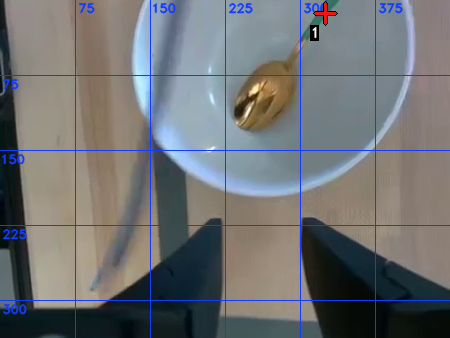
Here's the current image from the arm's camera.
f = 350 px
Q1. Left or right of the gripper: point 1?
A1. right

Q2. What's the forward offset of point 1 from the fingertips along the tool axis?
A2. ~11.6 centimeters

